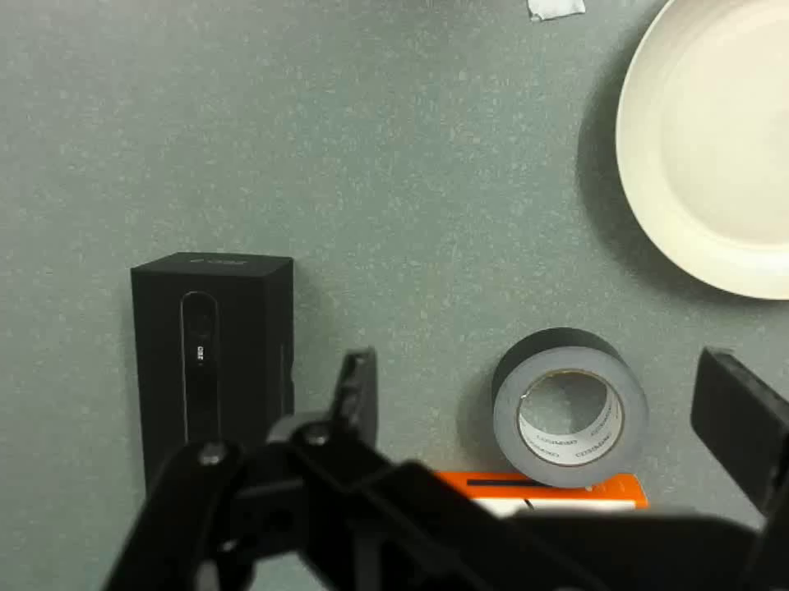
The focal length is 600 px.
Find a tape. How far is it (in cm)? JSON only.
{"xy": [573, 460], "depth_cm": 48.7}
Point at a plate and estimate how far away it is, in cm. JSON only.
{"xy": [777, 128], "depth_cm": 45.4}
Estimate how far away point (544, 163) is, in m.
0.478
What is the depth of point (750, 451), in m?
0.132
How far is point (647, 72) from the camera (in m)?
0.440
